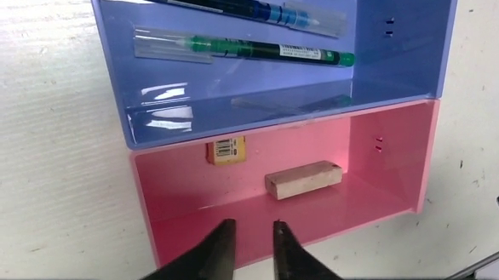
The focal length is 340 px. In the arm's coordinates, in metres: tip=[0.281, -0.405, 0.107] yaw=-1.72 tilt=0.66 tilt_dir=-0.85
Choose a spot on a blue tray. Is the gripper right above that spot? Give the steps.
Blue tray: at (400, 51)
Going straight down, the gripper lands at: (200, 170)
Offset right in the picture ~ 0.114 m
Offset up in the picture ~ 0.073 m
Picture right, in the arm's axes = (cos(yaw), sin(yaw)) = (cos(-1.72), sin(-1.72)) = (-0.149, -0.989)
Picture up, in the arm's axes = (-sin(yaw), cos(yaw)) = (0.989, -0.149)
Move = offset right * picture right + offset up * picture up = 0.114 * (-0.149, -0.989) + 0.073 * (0.989, -0.149) = (0.055, -0.124) m
Goal = tip + move = (0.281, -0.405) + (0.055, -0.124) = (0.336, -0.529) m
Distance to move = sqrt(0.055**2 + (-0.124)**2) = 0.136 m
Lined up (within 0.02 m)? 0.136 >= 0.02, so no
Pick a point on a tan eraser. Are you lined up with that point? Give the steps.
Tan eraser: at (226, 150)
Going straight down, the gripper lands at: (200, 170)
Offset right in the picture ~ 0.014 m
Offset up in the picture ~ 0.015 m
Picture right, in the arm's axes = (cos(yaw), sin(yaw)) = (cos(-1.72), sin(-1.72)) = (-0.149, -0.989)
Picture up, in the arm's axes = (-sin(yaw), cos(yaw)) = (0.989, -0.149)
Move = offset right * picture right + offset up * picture up = 0.014 * (-0.149, -0.989) + 0.015 * (0.989, -0.149) = (0.013, -0.016) m
Goal = tip + move = (0.281, -0.405) + (0.013, -0.016) = (0.294, -0.421) m
Distance to move = sqrt(0.013**2 + (-0.016)**2) = 0.021 m
Lined up (within 0.02 m)? 0.021 >= 0.02, so no
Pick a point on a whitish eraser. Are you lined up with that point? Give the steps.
Whitish eraser: at (303, 179)
Going straight down, the gripper lands at: (200, 170)
Offset right in the picture ~ 0.067 m
Offset up in the picture ~ -0.011 m
Picture right, in the arm's axes = (cos(yaw), sin(yaw)) = (cos(-1.72), sin(-1.72)) = (-0.149, -0.989)
Picture up, in the arm's axes = (-sin(yaw), cos(yaw)) = (0.989, -0.149)
Move = offset right * picture right + offset up * picture up = 0.067 * (-0.149, -0.989) + (-0.011) * (0.989, -0.149) = (-0.021, -0.065) m
Goal = tip + move = (0.281, -0.405) + (-0.021, -0.065) = (0.260, -0.470) m
Distance to move = sqrt((-0.021)**2 + (-0.065)**2) = 0.068 m
Lined up (within 0.02 m)? 0.068 >= 0.02, so no
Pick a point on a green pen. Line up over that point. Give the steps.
Green pen: at (264, 49)
Going straight down, the gripper lands at: (200, 170)
Offset right in the picture ~ 0.041 m
Offset up in the picture ~ 0.073 m
Picture right, in the arm's axes = (cos(yaw), sin(yaw)) = (cos(-1.72), sin(-1.72)) = (-0.149, -0.989)
Picture up, in the arm's axes = (-sin(yaw), cos(yaw)) = (0.989, -0.149)
Move = offset right * picture right + offset up * picture up = 0.041 * (-0.149, -0.989) + 0.073 * (0.989, -0.149) = (0.066, -0.051) m
Goal = tip + move = (0.281, -0.405) + (0.066, -0.051) = (0.347, -0.456) m
Distance to move = sqrt(0.066**2 + (-0.051)**2) = 0.083 m
Lined up to begin with (within 0.02 m)? 0.083 >= 0.02, so no
